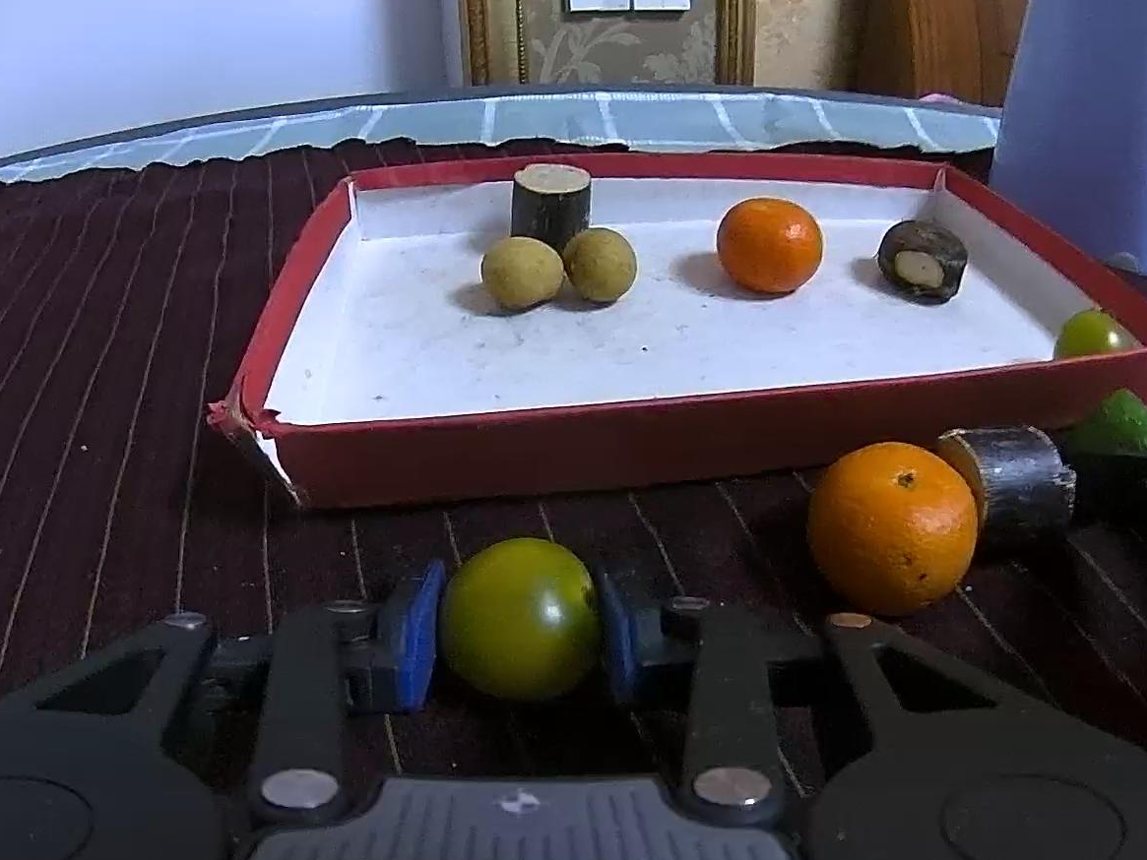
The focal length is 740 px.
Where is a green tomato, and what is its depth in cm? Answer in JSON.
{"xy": [519, 615], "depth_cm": 12.9}
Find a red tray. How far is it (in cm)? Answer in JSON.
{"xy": [623, 434], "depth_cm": 18.0}
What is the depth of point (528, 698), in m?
0.131
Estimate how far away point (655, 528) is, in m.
0.185
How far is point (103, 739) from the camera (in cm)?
6.2
